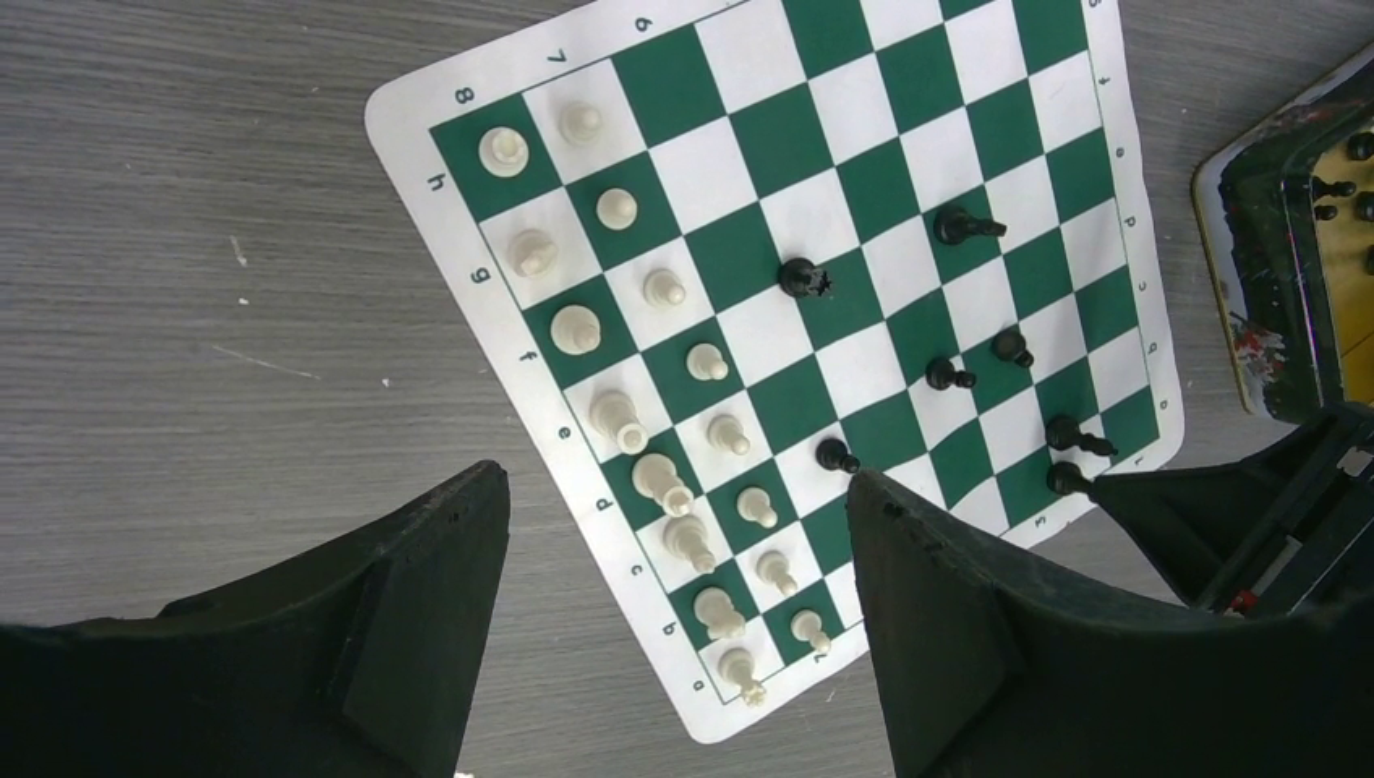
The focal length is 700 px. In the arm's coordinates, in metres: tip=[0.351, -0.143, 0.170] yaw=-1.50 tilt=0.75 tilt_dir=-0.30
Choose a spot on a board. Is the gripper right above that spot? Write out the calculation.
Board: at (814, 117)
Going straight down, the gripper lands at: (563, 372)
Offset right in the image ≈ 0.109 m
Offset up in the image ≈ 0.106 m
Image right, in the arm's axes = (cos(yaw), sin(yaw)) = (cos(-1.50), sin(-1.50)) = (0.071, -0.997)
Image up, in the arm's axes = (-sin(yaw), cos(yaw)) = (0.997, 0.071)
Move = offset right × image right + offset up × image up = 0.109 × (0.071, -0.997) + 0.106 × (0.997, 0.071) = (0.113, -0.101) m
Target = tip + move = (0.351, -0.143) + (0.113, -0.101) = (0.464, -0.244) m
Length of the move = √(0.113² + (-0.101)²) = 0.152 m
Lined up (within 0.02 m)? 0.152 ≥ 0.02, so no
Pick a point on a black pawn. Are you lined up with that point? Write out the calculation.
Black pawn: at (1066, 438)
Going straight down, the gripper lands at: (563, 372)
Offset right in the image ≈ 0.265 m
Offset up in the image ≈ -0.049 m
Image right, in the arm's axes = (cos(yaw), sin(yaw)) = (cos(-1.50), sin(-1.50)) = (0.071, -0.997)
Image up, in the arm's axes = (-sin(yaw), cos(yaw)) = (0.997, 0.071)
Move = offset right × image right + offset up × image up = 0.265 × (0.071, -0.997) + (-0.049) × (0.997, 0.071) = (-0.030, -0.268) m
Target = tip + move = (0.351, -0.143) + (-0.030, -0.268) = (0.321, -0.411) m
Length of the move = √((-0.030)² + (-0.268)²) = 0.270 m
Lined up (within 0.02 m)? 0.270 ≥ 0.02, so no
